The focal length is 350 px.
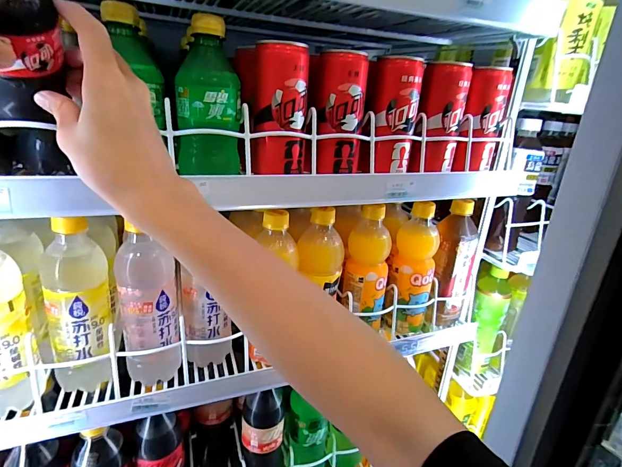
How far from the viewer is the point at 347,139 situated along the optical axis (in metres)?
0.402

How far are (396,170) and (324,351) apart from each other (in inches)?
10.65

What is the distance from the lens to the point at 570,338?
0.407m

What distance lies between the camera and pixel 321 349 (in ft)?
0.782

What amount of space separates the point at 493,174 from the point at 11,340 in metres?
0.618

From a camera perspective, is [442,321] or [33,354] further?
[442,321]

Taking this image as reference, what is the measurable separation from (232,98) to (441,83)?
10.06 inches

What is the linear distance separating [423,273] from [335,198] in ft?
0.675

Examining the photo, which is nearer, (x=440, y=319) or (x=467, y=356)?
(x=440, y=319)

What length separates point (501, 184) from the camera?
517mm

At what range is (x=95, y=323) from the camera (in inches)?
15.10

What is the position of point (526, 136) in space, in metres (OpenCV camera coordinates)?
(0.335, -0.152, 0.547)

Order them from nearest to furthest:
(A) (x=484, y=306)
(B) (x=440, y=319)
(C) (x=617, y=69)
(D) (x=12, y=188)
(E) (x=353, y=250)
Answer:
(D) (x=12, y=188) < (C) (x=617, y=69) < (E) (x=353, y=250) < (B) (x=440, y=319) < (A) (x=484, y=306)

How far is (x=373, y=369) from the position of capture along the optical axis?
0.230m

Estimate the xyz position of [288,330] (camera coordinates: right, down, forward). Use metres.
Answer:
(-0.016, 0.067, 0.243)

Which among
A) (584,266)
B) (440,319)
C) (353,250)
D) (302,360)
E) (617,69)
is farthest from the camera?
(440,319)

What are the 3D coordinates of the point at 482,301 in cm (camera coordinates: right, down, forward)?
(30.8, 12.2, 63.2)

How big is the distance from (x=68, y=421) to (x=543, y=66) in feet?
2.383

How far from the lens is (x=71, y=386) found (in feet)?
1.346

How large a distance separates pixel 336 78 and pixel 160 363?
0.391 meters

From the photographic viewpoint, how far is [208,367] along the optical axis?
45.9 centimetres

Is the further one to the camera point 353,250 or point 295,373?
point 353,250

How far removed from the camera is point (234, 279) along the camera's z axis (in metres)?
0.252
